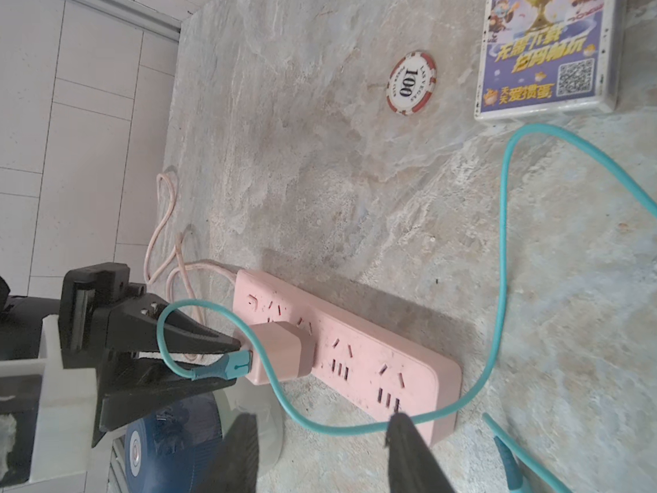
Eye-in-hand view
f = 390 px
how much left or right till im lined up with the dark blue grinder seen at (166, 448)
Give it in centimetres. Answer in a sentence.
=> The horizontal offset in the image from the tool tip to the dark blue grinder seen at (166, 448) is 11.3 cm left.
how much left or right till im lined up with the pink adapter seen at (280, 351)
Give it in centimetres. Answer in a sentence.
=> The horizontal offset in the image from the tool tip to the pink adapter seen at (280, 351) is 2.9 cm left.
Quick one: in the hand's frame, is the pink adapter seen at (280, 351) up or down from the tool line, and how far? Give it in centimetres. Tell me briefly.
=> It's 11.2 cm down.
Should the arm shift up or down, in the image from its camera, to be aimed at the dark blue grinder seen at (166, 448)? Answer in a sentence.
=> Going by the hand-eye camera, the hand must shift toward the dark blue grinder seen at (166, 448) down.
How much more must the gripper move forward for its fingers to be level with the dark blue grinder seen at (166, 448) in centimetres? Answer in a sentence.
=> Moving straight along its axis, the tool tip reaches the level of the dark blue grinder seen at (166, 448) after 11.7 cm.
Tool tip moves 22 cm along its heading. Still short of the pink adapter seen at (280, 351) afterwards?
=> No.
